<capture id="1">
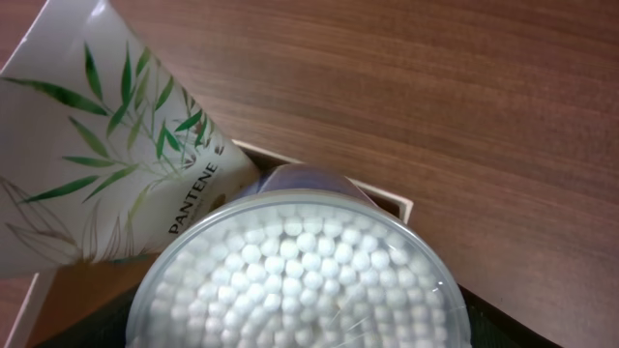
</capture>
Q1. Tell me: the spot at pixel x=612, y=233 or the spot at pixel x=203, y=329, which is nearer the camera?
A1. spot at pixel x=203, y=329

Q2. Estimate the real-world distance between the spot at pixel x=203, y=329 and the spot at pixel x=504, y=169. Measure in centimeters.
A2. 26

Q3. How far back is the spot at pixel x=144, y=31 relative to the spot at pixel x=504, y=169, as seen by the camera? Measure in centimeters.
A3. 6

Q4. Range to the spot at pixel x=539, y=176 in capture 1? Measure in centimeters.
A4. 25

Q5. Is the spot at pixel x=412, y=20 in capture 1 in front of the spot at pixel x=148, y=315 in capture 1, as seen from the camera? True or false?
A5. false

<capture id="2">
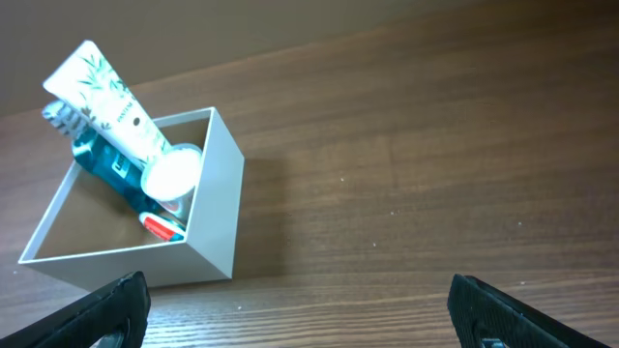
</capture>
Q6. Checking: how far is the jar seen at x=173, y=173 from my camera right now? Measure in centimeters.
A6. 37

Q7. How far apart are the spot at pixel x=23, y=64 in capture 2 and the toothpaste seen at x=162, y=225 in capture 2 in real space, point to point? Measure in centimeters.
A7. 55

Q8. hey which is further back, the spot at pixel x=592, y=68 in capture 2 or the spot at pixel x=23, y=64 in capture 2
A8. spot at pixel x=23, y=64 in capture 2

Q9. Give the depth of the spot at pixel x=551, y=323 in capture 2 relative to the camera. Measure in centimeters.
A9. 6

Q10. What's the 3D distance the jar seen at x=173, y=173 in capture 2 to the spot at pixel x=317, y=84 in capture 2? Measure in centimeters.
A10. 29

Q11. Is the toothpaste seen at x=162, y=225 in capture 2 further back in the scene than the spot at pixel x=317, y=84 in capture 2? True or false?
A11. false

